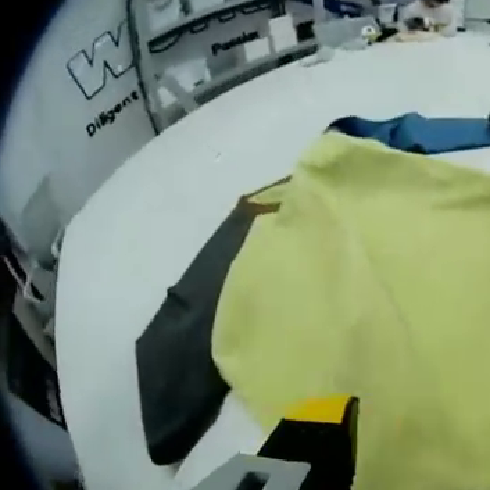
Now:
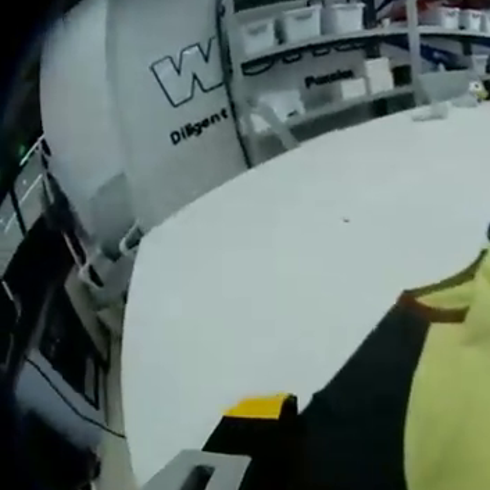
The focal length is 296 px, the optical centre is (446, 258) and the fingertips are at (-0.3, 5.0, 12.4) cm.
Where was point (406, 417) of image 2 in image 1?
[222, 291]
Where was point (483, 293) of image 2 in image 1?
[297, 182]
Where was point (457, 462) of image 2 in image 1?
[254, 321]
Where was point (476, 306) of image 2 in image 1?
[290, 193]
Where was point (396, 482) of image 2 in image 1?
[207, 347]
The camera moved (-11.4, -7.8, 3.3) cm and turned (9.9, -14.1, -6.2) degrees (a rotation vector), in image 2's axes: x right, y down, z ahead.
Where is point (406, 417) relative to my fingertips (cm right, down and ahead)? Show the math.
In image 1: (222, 291)
Lens distortion: too large to triangulate
Depth: about 21.0 cm
Right of the camera: about -3.2 cm
Down from the camera: about 12.6 cm
From the fingertips = (right, down, depth) - fingertips = (-3.2, 12.6, 21.0) - (-0.3, 5.0, 12.4) = (-2.9, 7.6, 8.6) cm
Between the fingers? no
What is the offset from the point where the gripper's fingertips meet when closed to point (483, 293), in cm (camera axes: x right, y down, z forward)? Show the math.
In image 1: (297, 182)
Lens distortion: too large to triangulate
Depth: about 29.1 cm
Right of the camera = (x - centre x) * depth / focal length = (483 - 446) * 29.1 / 296 = 3.6 cm
Down from the camera = (y - centre y) * depth / focal length = (293 - 258) * 29.1 / 296 = 3.4 cm
From the fingertips = (right, down, depth) - fingertips = (3.6, 3.4, 29.1) - (-0.3, 5.0, 12.4) = (3.9, -1.6, 16.7) cm
Between the fingers? no
